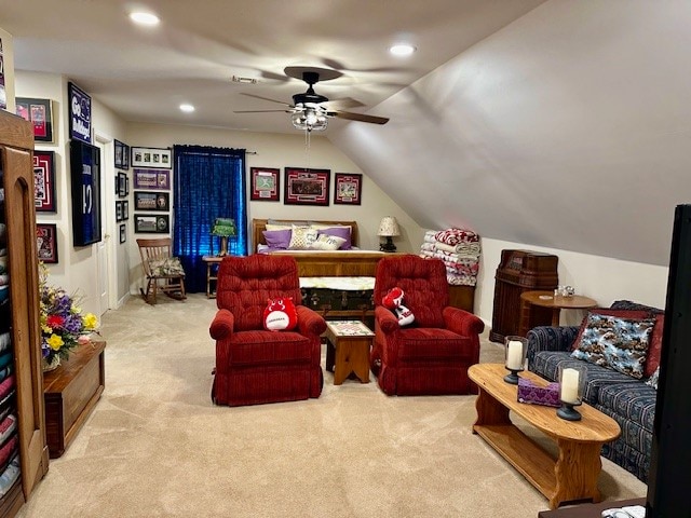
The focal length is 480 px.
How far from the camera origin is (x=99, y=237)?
512 cm

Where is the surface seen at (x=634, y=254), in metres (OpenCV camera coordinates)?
(2.29, -0.04, 3.77)

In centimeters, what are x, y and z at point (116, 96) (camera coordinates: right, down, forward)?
(-249, -176, 515)

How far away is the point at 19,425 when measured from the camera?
7.14 ft

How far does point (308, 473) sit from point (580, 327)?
2.32 metres

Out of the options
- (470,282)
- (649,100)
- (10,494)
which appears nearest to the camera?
(10,494)

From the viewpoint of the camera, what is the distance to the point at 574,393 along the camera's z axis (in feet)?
7.83

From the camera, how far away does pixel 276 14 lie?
2.74 m

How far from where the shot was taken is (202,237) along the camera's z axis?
7.25m

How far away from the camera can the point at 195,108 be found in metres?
5.72

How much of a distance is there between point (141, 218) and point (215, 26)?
473 centimetres

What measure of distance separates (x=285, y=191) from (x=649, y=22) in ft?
19.5

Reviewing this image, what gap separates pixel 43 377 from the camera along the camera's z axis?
2727 mm

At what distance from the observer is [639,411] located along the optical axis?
8.58 feet

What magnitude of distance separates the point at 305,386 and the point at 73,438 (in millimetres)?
1479

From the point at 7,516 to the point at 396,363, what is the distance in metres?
2.45

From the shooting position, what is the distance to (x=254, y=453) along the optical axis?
275 cm

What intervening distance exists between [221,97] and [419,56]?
247 cm

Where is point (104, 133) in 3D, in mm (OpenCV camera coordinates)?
(-2822, -1471, 5559)

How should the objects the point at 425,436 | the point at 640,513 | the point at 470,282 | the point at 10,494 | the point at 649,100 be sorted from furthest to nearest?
1. the point at 470,282
2. the point at 425,436
3. the point at 649,100
4. the point at 10,494
5. the point at 640,513

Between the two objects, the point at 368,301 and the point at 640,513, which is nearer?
the point at 640,513

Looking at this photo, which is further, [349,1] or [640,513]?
[349,1]
